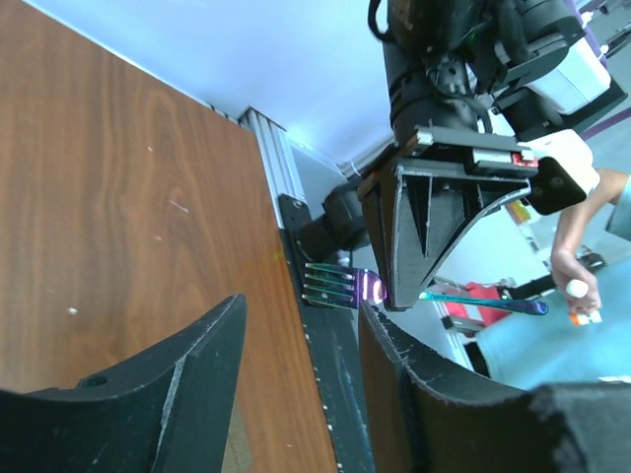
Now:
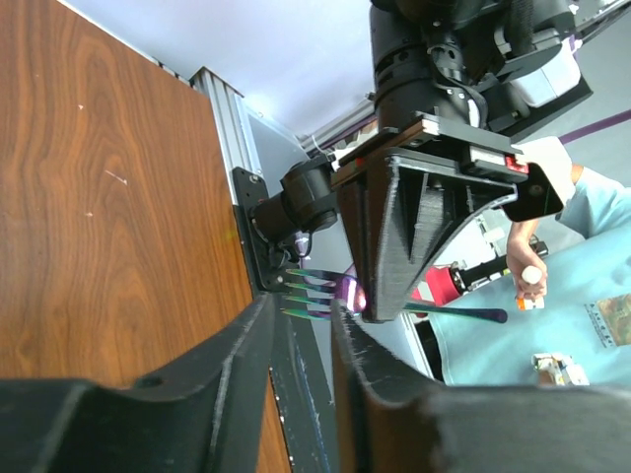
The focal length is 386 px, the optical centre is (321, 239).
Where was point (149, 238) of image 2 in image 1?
[207, 259]
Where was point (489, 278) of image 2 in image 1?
[541, 295]
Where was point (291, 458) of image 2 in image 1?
[339, 465]
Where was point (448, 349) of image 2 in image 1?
[499, 371]
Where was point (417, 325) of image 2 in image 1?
[466, 346]
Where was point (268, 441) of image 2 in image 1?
[317, 448]
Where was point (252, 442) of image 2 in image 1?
on the gripper
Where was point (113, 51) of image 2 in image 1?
[174, 100]
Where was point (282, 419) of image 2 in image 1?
[330, 427]
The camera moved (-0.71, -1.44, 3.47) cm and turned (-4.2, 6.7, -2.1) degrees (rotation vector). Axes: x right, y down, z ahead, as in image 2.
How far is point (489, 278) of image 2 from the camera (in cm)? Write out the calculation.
Same point in image 1: (541, 295)
Lens distortion: small
Without the rotation = (541, 295) rotated by (4.2, -6.7, 2.1) degrees = (482, 271)
Parallax in x = 482 − 489 = -7 px, too small to triangulate
Estimated depth ≈ 113.0 cm
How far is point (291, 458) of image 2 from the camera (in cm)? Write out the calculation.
Same point in image 1: (339, 465)
Lens distortion: small
Without the rotation = (339, 465) rotated by (4.2, -6.7, 2.1) degrees = (286, 429)
Parallax in y = 429 − 458 = -29 px
Pixels from centre = 429 − 239 = 190 px
Depth = (focal length × move down − pixels from centre × move ahead) ÷ parallax = (386 × (-1.44) − 190 × 3.47) ÷ (-29) = (-555.84 − 659.3) ÷ (-29) = -1215.14 ÷ (-29) = 41.9 cm
